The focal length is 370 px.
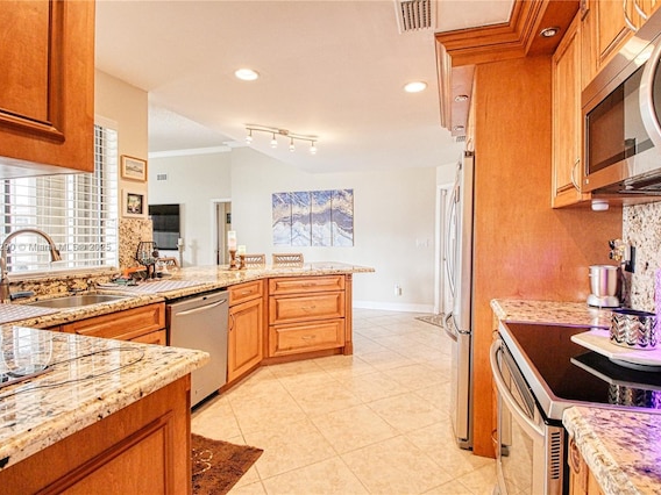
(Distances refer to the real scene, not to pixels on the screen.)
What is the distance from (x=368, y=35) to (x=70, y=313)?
203 cm

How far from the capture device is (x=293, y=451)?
2.08 metres

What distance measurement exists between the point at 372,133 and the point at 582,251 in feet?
8.16

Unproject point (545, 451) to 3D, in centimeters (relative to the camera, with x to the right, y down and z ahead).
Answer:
(50, 48, 87)

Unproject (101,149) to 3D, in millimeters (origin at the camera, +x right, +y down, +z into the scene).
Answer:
(-1622, -698, 2668)

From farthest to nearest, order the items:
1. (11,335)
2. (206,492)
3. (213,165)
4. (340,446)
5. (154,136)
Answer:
1. (213,165)
2. (154,136)
3. (340,446)
4. (206,492)
5. (11,335)

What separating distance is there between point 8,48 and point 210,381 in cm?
231

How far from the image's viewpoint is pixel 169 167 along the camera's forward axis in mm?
6963

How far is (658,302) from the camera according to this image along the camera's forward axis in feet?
3.77

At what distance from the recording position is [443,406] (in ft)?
8.57

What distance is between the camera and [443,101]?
2.65m

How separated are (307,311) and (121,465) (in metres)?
2.73

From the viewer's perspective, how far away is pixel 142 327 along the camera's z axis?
6.79ft

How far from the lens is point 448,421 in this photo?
7.86 ft

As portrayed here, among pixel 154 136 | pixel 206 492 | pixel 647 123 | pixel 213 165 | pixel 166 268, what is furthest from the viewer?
pixel 213 165

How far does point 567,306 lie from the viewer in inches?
72.1

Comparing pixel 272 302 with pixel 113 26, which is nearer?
pixel 113 26

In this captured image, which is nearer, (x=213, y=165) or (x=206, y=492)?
(x=206, y=492)

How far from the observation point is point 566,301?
1.92 meters

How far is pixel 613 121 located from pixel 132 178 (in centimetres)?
290

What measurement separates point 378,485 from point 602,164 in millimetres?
1658

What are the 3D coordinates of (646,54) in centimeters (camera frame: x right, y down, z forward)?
(77, -47, 90)

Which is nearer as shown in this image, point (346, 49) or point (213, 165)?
point (346, 49)
